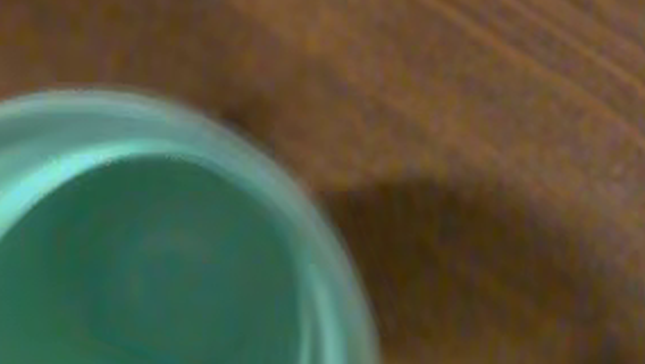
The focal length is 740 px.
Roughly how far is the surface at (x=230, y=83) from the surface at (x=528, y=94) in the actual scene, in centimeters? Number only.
6.9
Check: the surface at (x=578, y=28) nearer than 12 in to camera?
yes
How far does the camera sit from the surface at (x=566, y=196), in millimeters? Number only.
180
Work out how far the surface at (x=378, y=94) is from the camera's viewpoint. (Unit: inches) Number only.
7.0
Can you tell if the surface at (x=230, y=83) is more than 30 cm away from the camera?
no
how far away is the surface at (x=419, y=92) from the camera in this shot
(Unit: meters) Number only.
0.178
